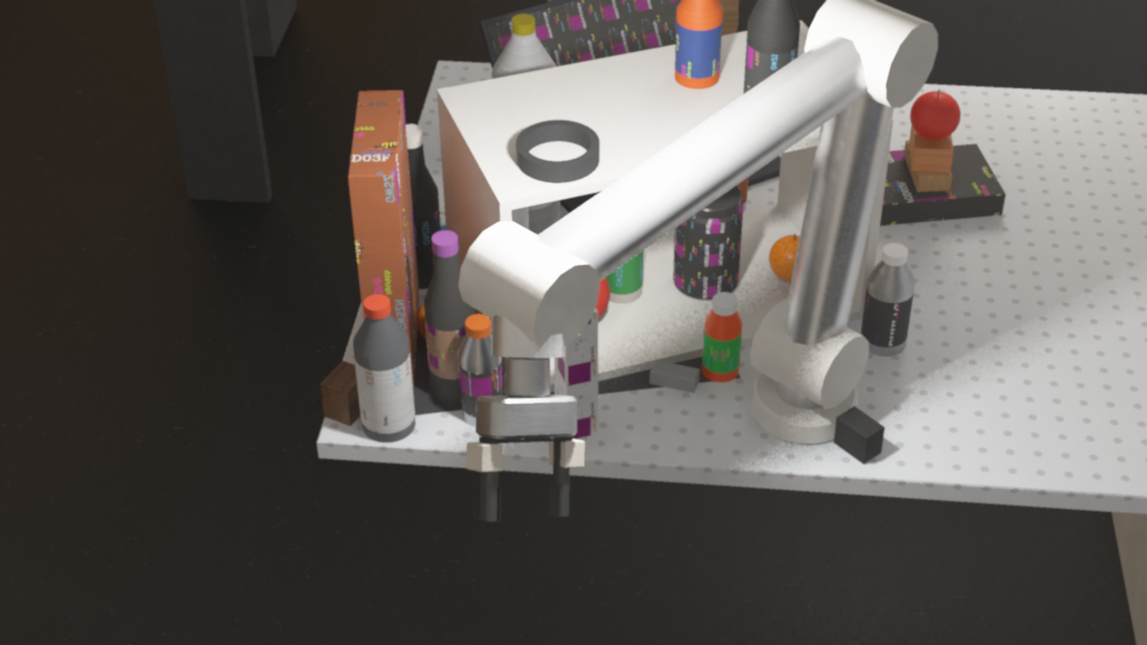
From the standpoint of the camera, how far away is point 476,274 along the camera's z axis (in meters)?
1.73

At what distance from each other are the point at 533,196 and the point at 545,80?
9.77 inches

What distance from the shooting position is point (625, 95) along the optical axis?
2.14 metres

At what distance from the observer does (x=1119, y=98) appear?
2.69m

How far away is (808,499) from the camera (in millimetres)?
3144

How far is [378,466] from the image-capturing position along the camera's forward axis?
3.22 m

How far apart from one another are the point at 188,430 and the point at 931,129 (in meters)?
1.59

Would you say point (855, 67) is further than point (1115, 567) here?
No

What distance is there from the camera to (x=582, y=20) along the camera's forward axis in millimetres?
2586

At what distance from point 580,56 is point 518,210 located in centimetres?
37.2

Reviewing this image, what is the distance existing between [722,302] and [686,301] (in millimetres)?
166

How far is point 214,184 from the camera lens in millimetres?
3847

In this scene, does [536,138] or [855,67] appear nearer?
[855,67]

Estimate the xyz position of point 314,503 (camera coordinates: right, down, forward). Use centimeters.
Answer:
(-46.6, 32.6, 314.4)

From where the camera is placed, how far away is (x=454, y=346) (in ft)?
6.87

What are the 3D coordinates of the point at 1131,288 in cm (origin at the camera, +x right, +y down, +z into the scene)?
(74.0, -4.6, 232.3)

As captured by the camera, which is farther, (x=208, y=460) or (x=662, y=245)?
(x=208, y=460)
